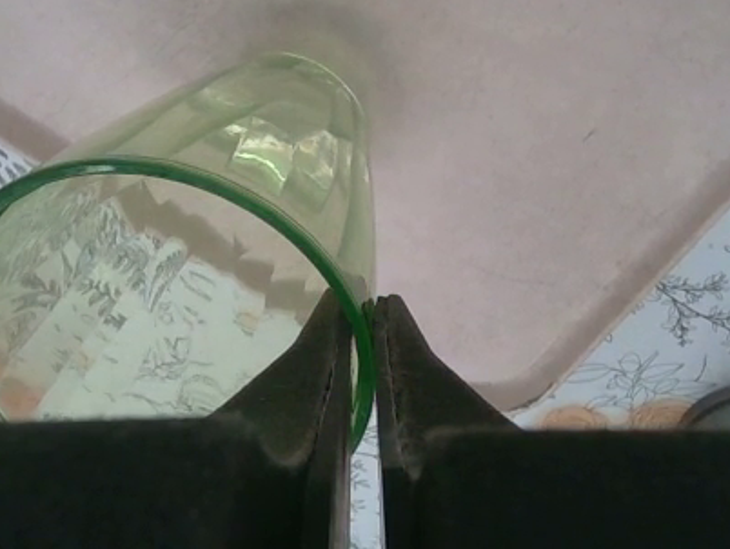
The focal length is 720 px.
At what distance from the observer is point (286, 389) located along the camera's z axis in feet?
0.31

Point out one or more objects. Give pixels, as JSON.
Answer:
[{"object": "glass wall", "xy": [155, 300]}]

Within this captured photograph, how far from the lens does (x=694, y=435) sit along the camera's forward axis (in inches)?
1.39

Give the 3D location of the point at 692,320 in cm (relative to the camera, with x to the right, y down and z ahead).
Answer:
(13.3, 1.9, 28.9)

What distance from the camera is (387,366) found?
103mm

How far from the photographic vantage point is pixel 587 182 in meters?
0.26

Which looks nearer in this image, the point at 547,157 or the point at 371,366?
the point at 371,366

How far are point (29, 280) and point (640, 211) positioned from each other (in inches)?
8.27

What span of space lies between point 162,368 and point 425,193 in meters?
0.13

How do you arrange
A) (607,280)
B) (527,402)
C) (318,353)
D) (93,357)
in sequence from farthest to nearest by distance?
1. (527,402)
2. (607,280)
3. (93,357)
4. (318,353)

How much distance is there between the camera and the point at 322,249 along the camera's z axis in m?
0.12

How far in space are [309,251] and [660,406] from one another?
0.789 feet

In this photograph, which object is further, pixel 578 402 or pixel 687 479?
pixel 578 402

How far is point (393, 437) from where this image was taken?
7.7 cm

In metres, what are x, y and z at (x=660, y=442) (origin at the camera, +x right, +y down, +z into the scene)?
(0.014, 0.008, 0.035)

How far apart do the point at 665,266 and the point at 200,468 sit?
0.27 metres

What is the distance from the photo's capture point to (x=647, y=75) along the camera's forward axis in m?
0.24

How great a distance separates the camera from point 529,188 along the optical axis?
0.27 meters
